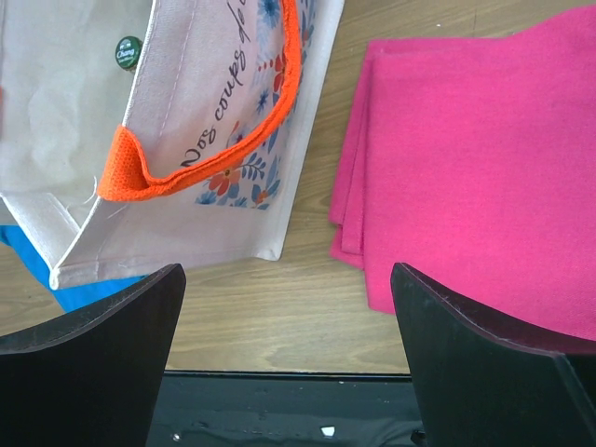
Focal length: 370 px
If the frame stays fixed, which way must the picture move to put the orange handle at (x=127, y=181) in the centre, right or left?
right
Going by the picture, should the pink cloth at (x=479, y=196) be shifted left or right to make it more off-centre?
right
To group a napkin with the bag at (x=81, y=191), which side of the photo, right or left, should it be placed on?
left
Turn this picture through a half turn: is the orange handle at (x=127, y=181) then on the left or right of it?
right
